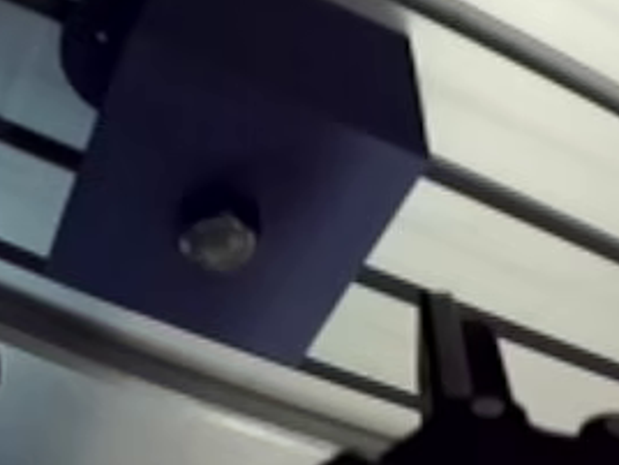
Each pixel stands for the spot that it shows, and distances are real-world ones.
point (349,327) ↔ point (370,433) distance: 2.5 in
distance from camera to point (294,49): 8.6 in
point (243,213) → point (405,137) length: 1.7 in
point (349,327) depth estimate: 13.0 in
